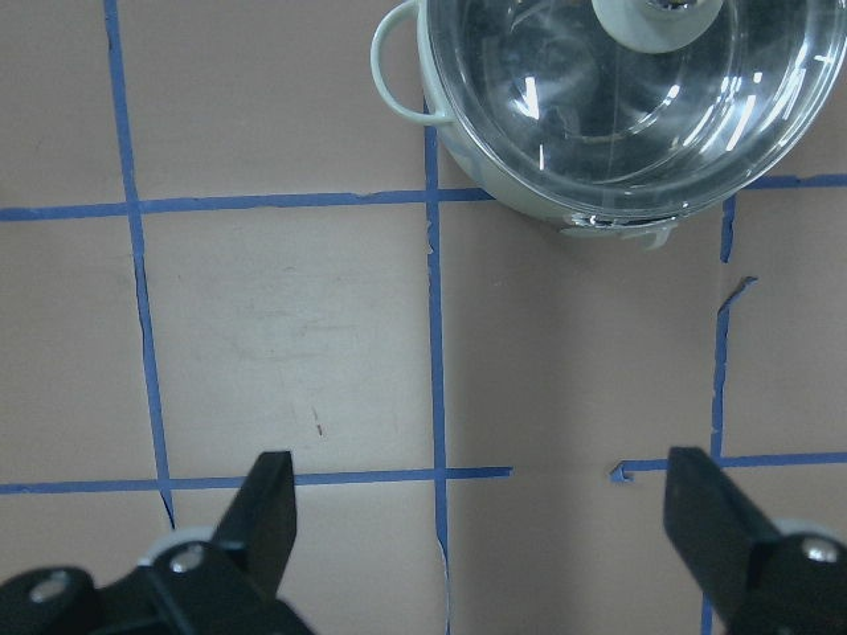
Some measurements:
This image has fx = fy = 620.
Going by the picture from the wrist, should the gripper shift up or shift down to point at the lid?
That's a move up.
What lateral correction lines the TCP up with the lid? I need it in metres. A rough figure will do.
Just about 0.11 m to the right.
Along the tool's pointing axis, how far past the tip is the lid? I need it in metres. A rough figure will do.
The lid: 0.31 m.
